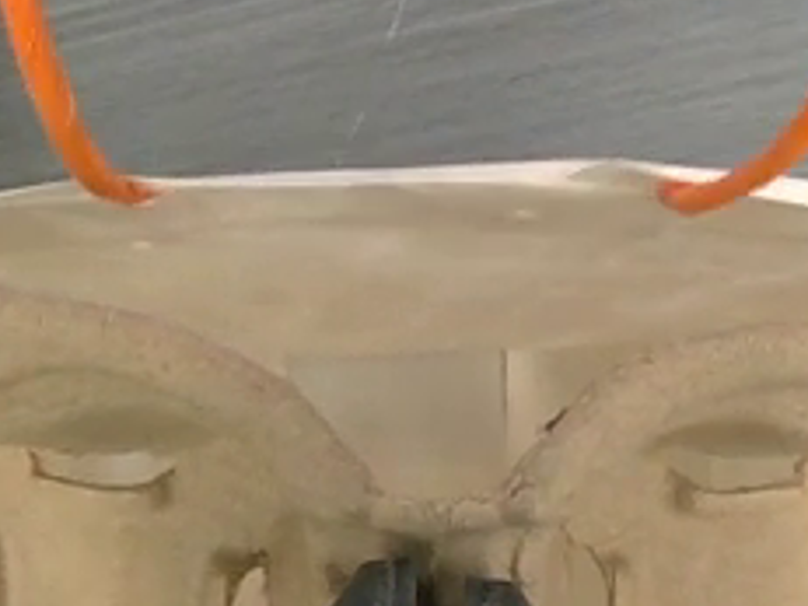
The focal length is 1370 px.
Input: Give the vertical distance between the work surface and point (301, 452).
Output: 30.8 centimeters
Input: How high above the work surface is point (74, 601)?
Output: 25.7 centimeters
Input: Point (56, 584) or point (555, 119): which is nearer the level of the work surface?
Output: point (555, 119)
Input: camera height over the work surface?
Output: 44.6 centimeters
